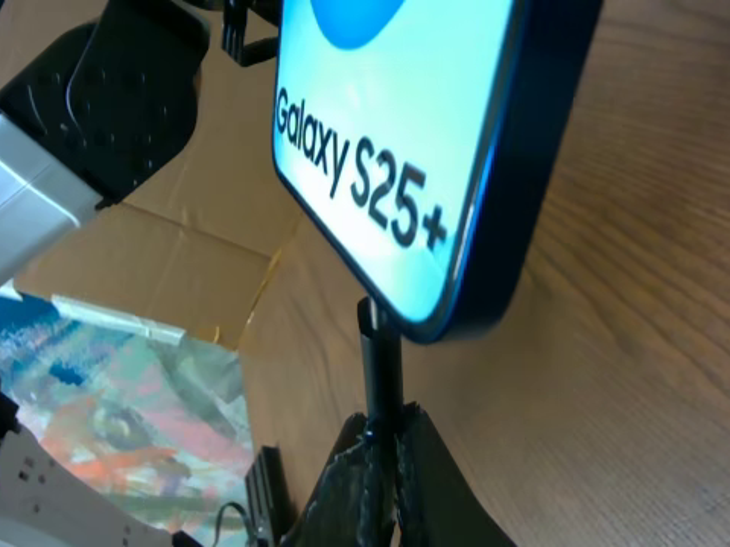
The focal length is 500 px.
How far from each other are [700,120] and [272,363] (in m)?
0.656

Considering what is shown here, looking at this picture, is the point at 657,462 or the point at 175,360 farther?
the point at 175,360

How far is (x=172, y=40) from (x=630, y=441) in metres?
0.303

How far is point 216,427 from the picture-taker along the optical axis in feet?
3.583

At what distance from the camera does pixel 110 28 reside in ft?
0.595

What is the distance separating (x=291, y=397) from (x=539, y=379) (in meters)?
0.423

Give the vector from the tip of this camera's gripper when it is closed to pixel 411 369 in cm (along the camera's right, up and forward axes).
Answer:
(4.3, -5.8, 37.7)

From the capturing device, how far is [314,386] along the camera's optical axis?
643 millimetres

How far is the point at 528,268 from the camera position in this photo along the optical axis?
387mm

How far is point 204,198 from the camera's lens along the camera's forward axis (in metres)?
0.871

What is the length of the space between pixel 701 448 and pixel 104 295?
3.007ft

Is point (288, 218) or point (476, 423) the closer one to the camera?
point (476, 423)

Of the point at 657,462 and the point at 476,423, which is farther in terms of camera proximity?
the point at 476,423

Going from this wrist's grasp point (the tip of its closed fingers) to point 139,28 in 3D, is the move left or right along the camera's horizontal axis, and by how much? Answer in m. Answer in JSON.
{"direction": "left", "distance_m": 0.087}

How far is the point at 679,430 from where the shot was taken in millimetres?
254

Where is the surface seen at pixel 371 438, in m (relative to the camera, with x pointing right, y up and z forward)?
(0.001, -0.029, 0.085)

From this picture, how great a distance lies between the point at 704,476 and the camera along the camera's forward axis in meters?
0.238

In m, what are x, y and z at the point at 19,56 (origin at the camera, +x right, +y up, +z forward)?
(-0.489, 0.307, 0.699)

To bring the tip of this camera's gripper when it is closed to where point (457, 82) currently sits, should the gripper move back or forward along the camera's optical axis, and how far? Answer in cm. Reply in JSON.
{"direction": "back", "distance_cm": 4.6}

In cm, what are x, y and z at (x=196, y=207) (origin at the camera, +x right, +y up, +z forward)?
(-29.6, 11.7, 87.6)

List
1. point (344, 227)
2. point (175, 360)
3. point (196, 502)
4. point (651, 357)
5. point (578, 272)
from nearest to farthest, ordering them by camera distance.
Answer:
point (344, 227), point (651, 357), point (578, 272), point (175, 360), point (196, 502)

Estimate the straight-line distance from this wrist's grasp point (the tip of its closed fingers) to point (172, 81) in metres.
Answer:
0.170

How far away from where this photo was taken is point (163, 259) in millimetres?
897

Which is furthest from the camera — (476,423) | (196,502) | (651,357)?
(196,502)

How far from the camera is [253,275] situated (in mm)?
954

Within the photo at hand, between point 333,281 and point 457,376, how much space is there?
0.313 meters

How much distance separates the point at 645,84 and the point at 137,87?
0.335 metres
